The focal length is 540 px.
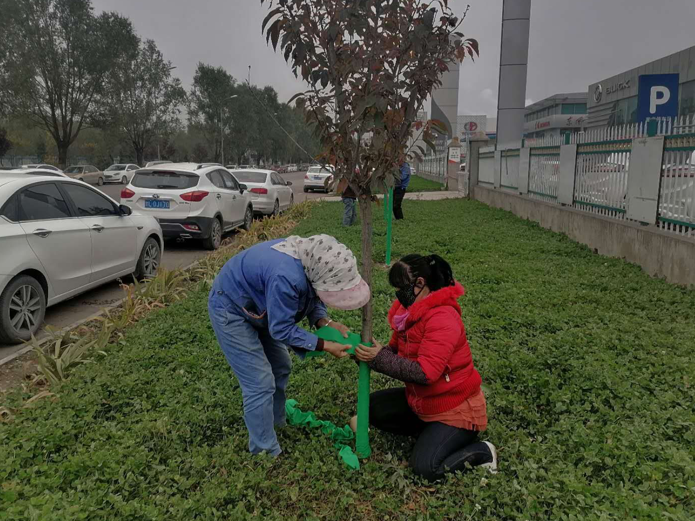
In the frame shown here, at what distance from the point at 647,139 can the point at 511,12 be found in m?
12.2

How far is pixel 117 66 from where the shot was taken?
3602cm

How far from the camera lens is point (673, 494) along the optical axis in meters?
2.45

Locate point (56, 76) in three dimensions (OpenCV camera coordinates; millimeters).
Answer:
(-17457, -11090, 32014)

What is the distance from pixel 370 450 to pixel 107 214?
4.71 metres

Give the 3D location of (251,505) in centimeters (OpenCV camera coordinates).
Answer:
(-45, 116, 254)

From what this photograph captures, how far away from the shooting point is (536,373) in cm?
376

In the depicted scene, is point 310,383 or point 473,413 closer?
point 473,413

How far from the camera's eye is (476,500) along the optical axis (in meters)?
2.54

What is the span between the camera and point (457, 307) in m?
2.89

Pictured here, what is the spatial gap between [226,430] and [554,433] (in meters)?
1.90

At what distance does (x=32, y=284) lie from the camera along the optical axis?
487cm

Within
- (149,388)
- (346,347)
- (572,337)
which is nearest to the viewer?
(346,347)

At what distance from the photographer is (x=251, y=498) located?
8.33 ft

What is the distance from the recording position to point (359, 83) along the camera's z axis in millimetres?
2606

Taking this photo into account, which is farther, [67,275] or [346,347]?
[67,275]

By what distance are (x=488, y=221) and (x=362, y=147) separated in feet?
31.2

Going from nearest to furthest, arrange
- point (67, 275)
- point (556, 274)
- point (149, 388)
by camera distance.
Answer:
point (149, 388) < point (67, 275) < point (556, 274)

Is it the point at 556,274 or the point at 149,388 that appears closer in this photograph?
the point at 149,388

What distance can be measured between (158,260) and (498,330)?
4902 mm

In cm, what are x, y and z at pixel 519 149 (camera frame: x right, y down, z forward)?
(422, -271, 1314)

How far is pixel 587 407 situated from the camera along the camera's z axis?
3.27 metres

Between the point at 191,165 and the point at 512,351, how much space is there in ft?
25.1
